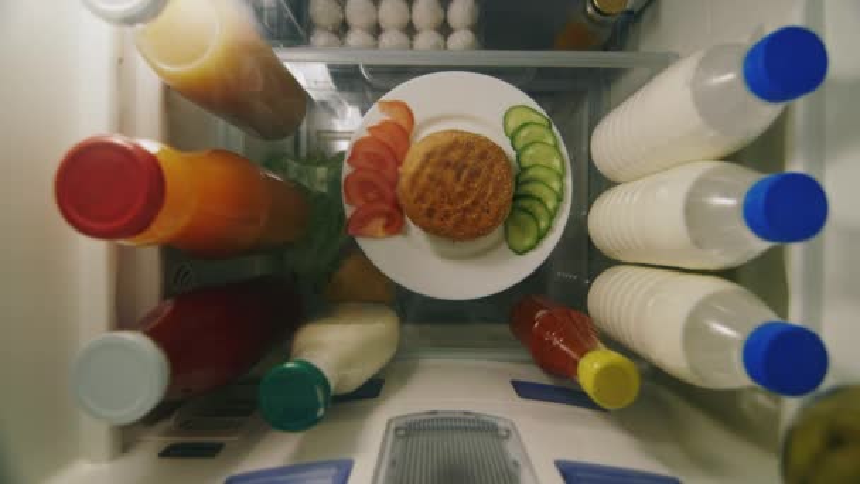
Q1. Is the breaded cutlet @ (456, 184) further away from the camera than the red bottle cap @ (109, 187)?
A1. Yes

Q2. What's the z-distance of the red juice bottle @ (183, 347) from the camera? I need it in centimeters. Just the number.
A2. 35.2

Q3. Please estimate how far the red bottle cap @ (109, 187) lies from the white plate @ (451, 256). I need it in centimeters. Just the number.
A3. 27.2

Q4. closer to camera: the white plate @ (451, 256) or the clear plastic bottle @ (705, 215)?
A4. clear plastic bottle

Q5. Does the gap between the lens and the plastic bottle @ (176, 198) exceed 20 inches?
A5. No

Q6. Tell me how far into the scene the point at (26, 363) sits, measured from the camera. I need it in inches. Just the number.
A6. 12.4

